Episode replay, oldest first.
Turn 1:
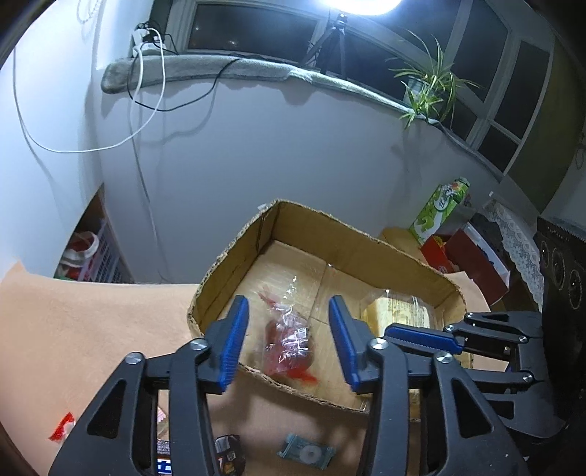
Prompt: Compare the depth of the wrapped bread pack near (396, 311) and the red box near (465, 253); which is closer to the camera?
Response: The wrapped bread pack

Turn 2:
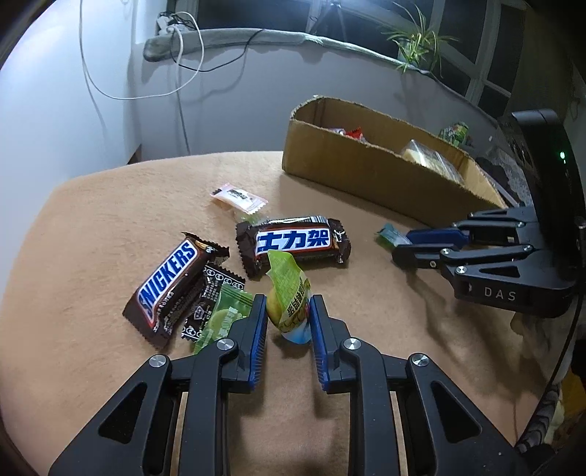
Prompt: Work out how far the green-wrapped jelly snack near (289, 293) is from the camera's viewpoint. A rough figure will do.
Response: 99 millimeters

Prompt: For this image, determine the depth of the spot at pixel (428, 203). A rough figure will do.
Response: 190 millimeters

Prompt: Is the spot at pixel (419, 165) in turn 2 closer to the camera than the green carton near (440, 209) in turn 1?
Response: Yes

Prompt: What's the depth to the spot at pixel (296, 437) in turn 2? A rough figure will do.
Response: 84 millimeters

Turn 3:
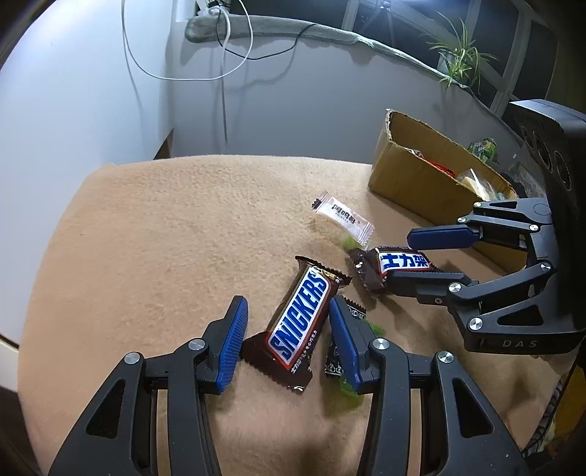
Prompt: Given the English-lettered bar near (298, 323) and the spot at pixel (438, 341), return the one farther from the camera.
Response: The spot at pixel (438, 341)

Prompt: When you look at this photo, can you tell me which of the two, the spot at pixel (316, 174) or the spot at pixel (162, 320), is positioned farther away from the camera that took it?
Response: The spot at pixel (316, 174)

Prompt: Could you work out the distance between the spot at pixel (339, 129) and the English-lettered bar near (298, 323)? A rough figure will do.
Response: 651 millimeters

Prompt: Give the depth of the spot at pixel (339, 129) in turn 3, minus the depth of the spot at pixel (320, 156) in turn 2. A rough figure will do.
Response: 412 millimeters

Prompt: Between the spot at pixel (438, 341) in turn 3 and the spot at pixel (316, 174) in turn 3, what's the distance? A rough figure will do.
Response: 191 millimeters

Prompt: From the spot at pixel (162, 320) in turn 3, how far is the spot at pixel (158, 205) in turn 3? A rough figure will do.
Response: 100 millimeters

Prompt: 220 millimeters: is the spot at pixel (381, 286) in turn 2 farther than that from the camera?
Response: No

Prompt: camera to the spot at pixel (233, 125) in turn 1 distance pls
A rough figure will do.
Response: 453 millimeters

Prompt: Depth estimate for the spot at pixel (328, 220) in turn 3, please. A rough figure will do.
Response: 173 millimeters

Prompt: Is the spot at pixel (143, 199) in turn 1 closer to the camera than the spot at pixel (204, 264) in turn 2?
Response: No

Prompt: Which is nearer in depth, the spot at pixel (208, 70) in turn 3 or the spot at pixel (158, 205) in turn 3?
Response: The spot at pixel (158, 205) in turn 3

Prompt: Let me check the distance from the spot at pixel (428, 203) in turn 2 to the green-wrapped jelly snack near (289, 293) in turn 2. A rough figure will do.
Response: 176 millimeters

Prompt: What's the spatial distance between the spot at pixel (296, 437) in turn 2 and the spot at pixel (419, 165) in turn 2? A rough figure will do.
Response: 215 millimeters

